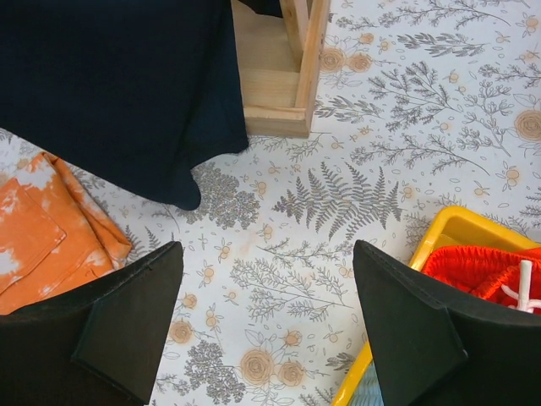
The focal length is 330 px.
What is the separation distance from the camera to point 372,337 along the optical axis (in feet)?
0.40

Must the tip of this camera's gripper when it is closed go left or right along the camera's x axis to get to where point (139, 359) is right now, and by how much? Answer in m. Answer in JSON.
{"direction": "left", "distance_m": 0.038}

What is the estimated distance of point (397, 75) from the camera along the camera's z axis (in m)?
0.44

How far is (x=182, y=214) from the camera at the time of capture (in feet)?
1.50

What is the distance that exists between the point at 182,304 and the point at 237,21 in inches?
16.49

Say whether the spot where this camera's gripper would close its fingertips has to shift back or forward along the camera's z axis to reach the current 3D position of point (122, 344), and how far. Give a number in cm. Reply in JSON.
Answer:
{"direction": "back", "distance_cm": 6.1}

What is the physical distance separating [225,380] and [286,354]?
8.1 cm

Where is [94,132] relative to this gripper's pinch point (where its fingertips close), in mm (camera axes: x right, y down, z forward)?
(-148, -82, 129)

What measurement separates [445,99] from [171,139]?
338mm

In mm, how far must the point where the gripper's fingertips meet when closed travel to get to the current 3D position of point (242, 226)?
290

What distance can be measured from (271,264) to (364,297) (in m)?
0.29

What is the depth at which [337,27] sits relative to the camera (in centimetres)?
47.1

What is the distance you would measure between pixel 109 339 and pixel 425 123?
43.1cm

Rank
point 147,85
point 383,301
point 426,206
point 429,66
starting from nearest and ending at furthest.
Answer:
point 383,301 → point 147,85 → point 426,206 → point 429,66

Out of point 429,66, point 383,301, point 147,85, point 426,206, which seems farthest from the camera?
point 429,66

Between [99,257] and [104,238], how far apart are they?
3.0cm

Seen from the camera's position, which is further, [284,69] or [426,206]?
[284,69]

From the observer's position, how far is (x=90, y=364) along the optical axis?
7.3 centimetres

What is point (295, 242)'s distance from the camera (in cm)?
41.7

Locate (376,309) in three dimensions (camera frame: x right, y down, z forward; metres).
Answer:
(0.037, 0.036, 0.117)

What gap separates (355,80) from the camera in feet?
1.47

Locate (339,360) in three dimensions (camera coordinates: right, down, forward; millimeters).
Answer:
(78, 176, 377)

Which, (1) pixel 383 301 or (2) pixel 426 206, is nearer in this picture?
(1) pixel 383 301

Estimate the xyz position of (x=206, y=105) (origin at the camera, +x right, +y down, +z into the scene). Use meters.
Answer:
(-0.074, -0.116, 0.381)

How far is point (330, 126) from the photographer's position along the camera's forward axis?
441mm

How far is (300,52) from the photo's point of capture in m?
0.42

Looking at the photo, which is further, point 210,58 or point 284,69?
point 284,69
